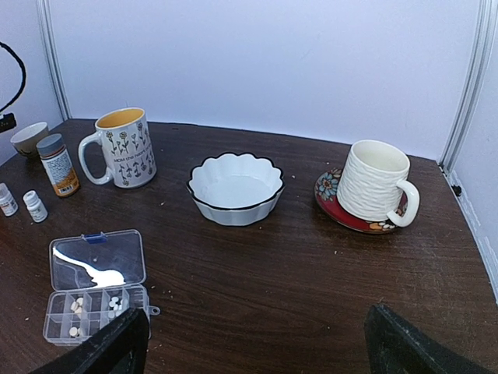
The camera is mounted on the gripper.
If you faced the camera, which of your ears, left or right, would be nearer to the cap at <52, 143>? Right
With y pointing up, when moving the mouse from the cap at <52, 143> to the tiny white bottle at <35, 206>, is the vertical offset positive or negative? Negative
